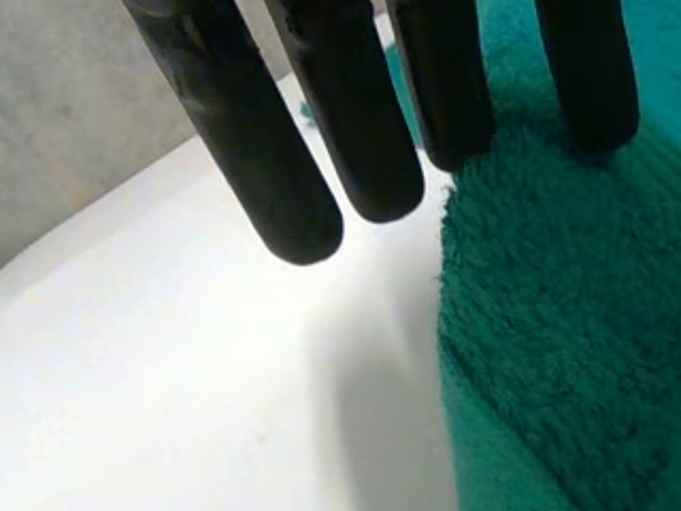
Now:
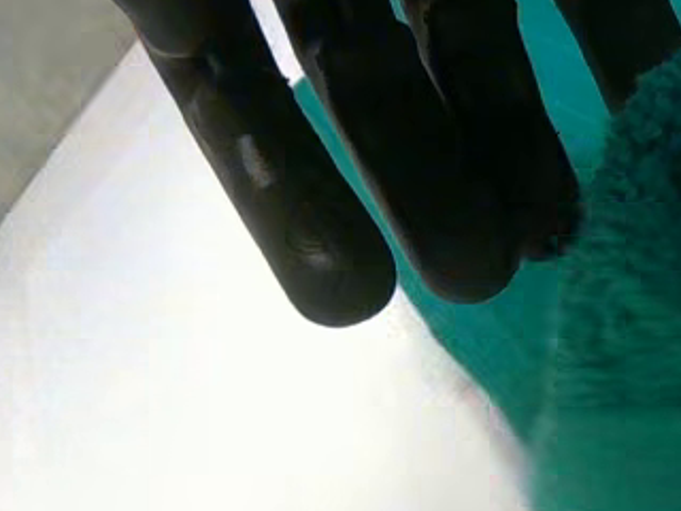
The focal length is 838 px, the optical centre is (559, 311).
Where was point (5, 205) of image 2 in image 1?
[57, 217]
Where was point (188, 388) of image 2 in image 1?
out of view
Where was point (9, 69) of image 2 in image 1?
[120, 73]
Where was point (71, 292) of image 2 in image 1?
[45, 337]
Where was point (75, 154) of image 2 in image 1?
[148, 182]
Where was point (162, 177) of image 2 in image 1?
[213, 230]
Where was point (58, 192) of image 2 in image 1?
[109, 217]
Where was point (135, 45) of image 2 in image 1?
hidden
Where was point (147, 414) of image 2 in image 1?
out of view
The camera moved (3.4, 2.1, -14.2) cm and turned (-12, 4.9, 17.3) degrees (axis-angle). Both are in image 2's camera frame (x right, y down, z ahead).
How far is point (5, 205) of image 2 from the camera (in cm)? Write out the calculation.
In image 1: (57, 217)
Lens distortion: too large to triangulate
Estimated depth ≈ 65.8 cm
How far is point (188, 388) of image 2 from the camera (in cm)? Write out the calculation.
In image 1: out of view, so can't triangulate
Estimated depth ≈ 35.1 cm
